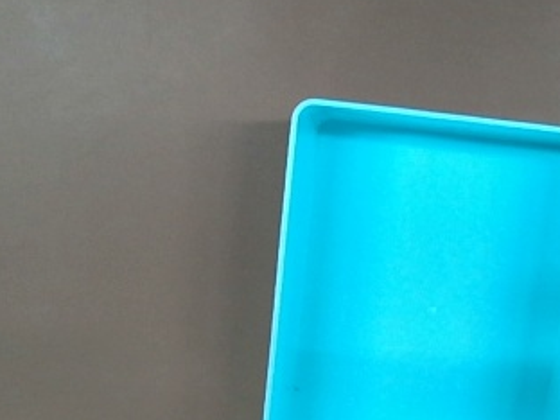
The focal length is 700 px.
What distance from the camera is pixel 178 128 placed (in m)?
0.589

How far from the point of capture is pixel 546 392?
0.564 meters

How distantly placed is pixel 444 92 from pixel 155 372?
34.2 cm

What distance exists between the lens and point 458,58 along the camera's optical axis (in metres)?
0.554

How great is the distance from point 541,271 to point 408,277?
11.1cm

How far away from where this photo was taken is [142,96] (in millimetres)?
590

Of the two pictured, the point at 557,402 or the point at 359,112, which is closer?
the point at 359,112

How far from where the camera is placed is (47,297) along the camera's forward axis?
0.618 metres

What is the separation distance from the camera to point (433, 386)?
22.78 inches

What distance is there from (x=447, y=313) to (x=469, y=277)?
3.5cm

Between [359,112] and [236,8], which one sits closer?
[359,112]

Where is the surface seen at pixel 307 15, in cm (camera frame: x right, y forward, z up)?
(2.4, 56.7, 15.7)

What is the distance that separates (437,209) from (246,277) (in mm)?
170

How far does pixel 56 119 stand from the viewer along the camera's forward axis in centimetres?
60.2

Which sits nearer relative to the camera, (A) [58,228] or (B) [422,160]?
(B) [422,160]

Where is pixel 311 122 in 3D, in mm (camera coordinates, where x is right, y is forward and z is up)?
(24, 519, 64)

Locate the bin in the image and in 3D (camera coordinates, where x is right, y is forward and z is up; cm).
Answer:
(433, 334), at (13.0, 57.5, -10.6)

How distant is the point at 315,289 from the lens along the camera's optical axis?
1.918ft
